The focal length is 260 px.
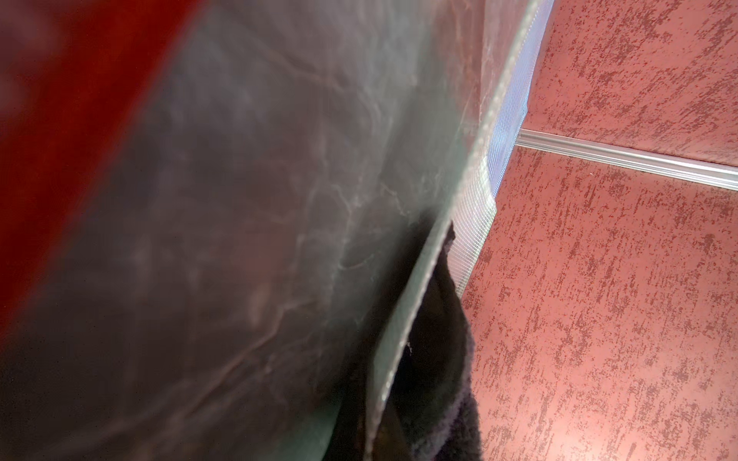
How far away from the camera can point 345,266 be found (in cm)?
6.0

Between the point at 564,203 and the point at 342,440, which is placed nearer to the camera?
the point at 342,440

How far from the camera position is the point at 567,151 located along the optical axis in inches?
27.57

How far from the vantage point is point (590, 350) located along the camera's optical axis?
2.041 ft

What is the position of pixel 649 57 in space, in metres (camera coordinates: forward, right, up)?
(0.418, 0.460, 0.261)

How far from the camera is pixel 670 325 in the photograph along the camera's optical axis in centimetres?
57.9

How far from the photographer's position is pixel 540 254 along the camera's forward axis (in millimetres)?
692

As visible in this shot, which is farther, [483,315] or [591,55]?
[483,315]

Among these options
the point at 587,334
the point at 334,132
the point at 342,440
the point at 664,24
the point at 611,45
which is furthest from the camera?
the point at 587,334

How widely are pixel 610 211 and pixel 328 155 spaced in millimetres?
875

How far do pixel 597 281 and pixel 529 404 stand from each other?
0.33 m

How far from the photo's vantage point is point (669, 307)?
58.5 cm

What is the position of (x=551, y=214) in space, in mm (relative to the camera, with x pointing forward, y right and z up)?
(698, 502, 35)

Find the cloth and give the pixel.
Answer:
(443, 359)

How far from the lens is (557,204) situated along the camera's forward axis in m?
0.70

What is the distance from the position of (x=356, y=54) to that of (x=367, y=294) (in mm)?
59

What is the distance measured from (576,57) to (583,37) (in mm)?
42

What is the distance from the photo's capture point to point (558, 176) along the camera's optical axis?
0.71 m
